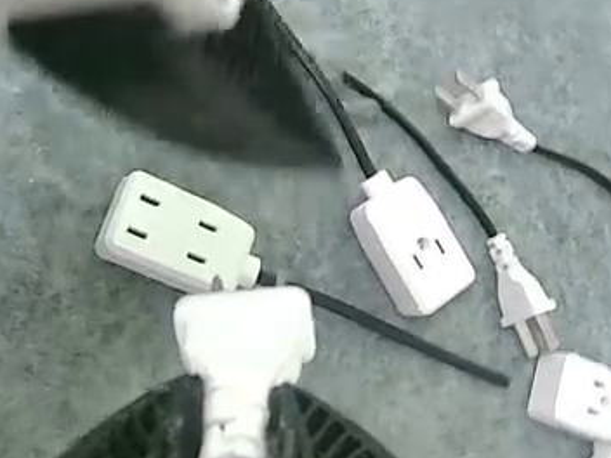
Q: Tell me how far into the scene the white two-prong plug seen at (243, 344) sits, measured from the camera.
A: About 13.0 cm.
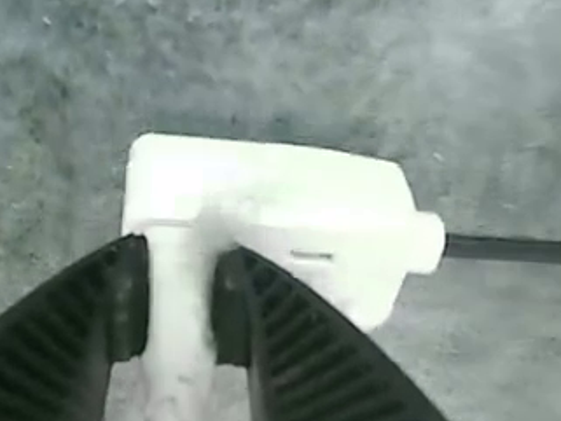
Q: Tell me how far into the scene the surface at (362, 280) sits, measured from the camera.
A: About 14.0 cm.
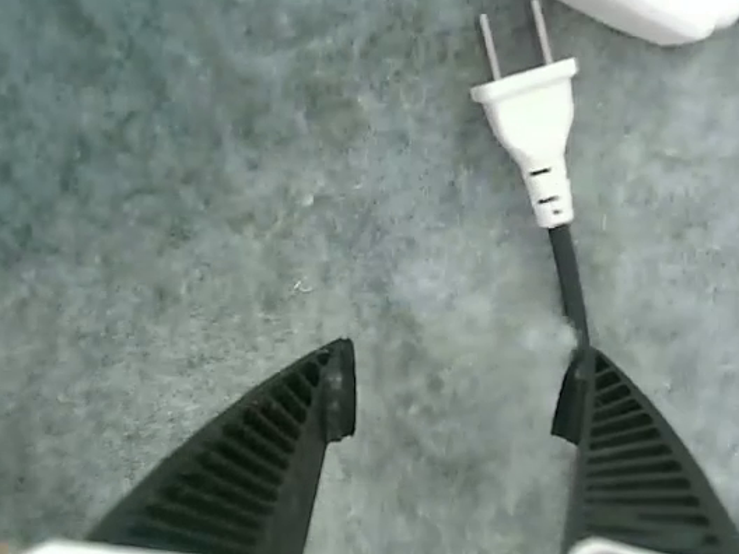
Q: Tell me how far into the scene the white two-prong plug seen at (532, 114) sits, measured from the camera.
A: About 14.4 cm.
